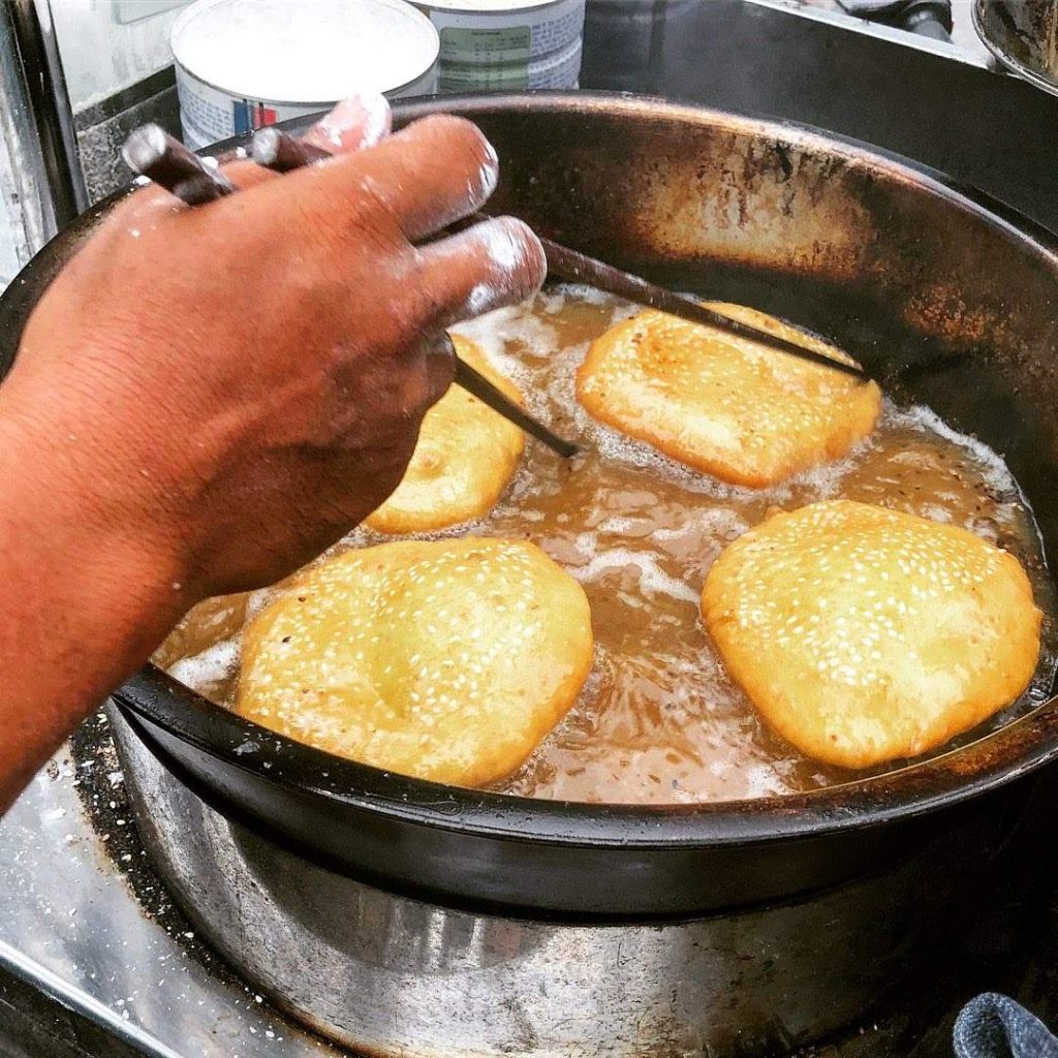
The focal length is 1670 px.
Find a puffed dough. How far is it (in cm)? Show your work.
Location: (422, 655)
Opposite edges: (240, 671), (589, 643)
Apparent size = sqrt((589 - 240)**2 + (671 - 643)**2) = 350 px
Physical size ~ 12.0 cm
Distance from the camera = focal length * physical size / apparent size = 1670 * 12.0 / 350 = 57.3 cm
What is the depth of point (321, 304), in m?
0.409
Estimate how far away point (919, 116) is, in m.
0.845
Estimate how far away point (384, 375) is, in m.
0.426
